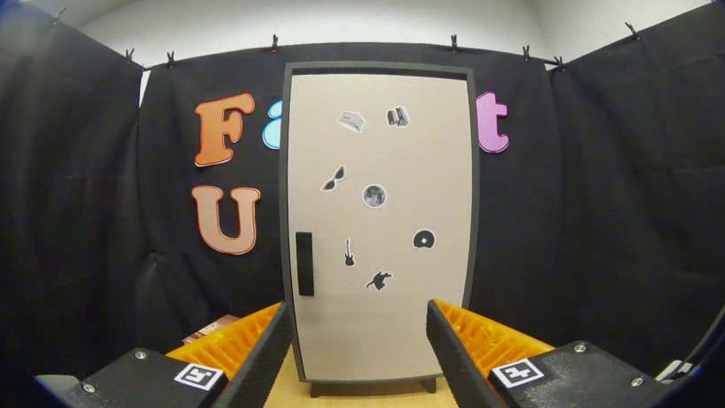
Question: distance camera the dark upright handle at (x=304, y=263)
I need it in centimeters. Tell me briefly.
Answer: The dark upright handle at (x=304, y=263) sits 50.5 cm from the camera.

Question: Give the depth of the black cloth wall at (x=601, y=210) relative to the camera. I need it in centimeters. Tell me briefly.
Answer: The range from the camera to the black cloth wall at (x=601, y=210) is 91.8 cm.

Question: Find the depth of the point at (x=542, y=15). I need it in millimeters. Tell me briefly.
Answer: Along the camera's viewing axis, the point at (x=542, y=15) is 1331 mm out.

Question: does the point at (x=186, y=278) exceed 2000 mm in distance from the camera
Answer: no

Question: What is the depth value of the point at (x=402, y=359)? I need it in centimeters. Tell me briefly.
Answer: Looking through the camera, the point at (x=402, y=359) is about 57.5 cm away.

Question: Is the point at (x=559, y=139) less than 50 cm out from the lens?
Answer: no

